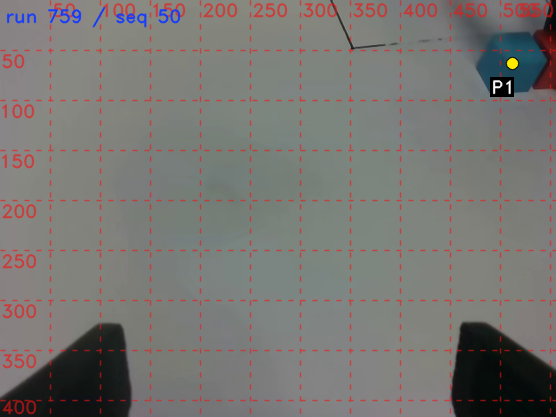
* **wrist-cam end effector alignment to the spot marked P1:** 19.3 cm to the right / 4.0 cm up.
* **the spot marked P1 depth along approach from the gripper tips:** 28.7 cm.
